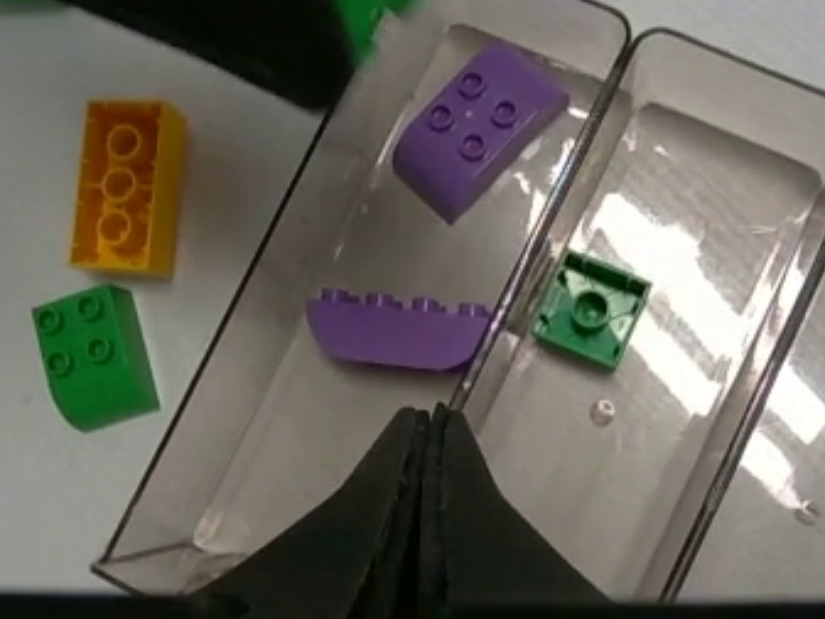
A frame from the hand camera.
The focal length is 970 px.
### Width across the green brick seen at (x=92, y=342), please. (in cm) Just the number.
3.6

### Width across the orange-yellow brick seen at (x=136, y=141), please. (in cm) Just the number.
3.6

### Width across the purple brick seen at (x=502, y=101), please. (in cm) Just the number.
3.5

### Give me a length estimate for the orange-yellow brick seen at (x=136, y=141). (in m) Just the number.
0.065

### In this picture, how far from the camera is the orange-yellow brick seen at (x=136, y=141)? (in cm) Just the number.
36.4

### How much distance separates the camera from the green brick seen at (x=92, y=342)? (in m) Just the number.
0.348

